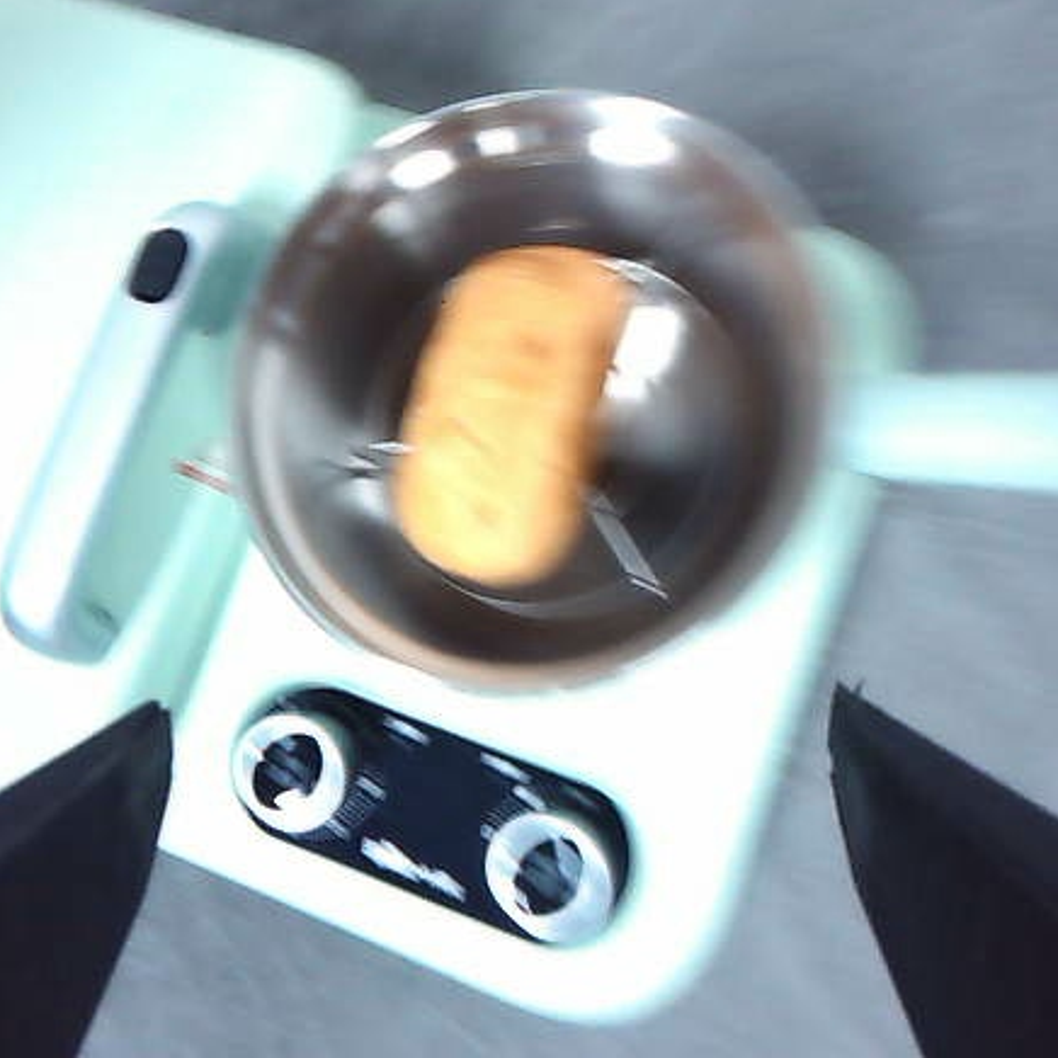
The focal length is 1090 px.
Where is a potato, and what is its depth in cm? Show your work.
Pixel: (498, 428)
Edges: (470, 579), (539, 249)
Span in the image = √((539 − 470)² + (579 − 249)²) = 337 px
Real span ≈ 9.0 cm
Depth = focal length × real span ÷ span in the image = 1090 × 9.0 ÷ 337 = 29.1 cm
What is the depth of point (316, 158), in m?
0.348
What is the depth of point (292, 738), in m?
0.335
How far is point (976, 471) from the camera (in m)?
0.287
